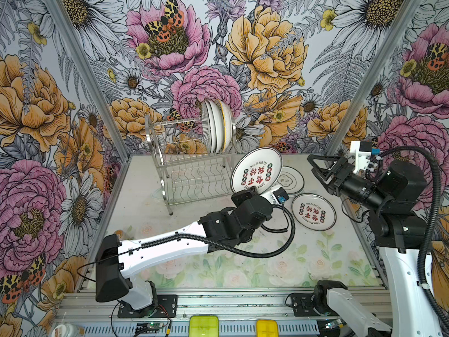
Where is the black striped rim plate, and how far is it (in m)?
(207, 118), 0.723 m
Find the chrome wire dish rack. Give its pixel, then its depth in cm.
(173, 125), 112.6 cm
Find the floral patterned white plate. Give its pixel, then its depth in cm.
(310, 209), 100.8 cm
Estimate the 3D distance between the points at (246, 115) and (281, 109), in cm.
17.6
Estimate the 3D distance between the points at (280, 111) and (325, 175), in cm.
64.5
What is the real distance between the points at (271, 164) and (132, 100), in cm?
73.9
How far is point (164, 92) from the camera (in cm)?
98.5
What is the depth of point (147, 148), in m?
1.251
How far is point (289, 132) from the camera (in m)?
1.168
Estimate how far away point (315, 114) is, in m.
1.078
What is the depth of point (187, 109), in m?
1.051
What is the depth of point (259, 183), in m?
0.681
